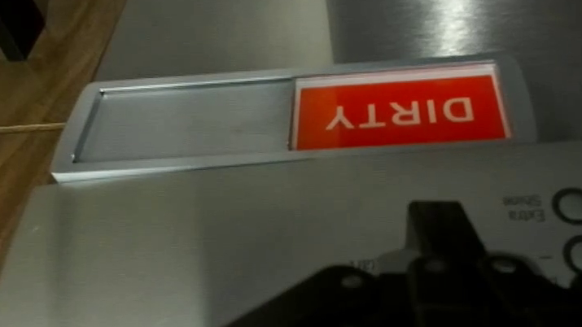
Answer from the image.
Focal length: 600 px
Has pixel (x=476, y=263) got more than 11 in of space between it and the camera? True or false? False.
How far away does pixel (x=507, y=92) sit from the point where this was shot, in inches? 8.8 in.
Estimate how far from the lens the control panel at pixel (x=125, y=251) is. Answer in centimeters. 19.7 cm.
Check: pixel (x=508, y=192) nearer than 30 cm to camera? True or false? True.
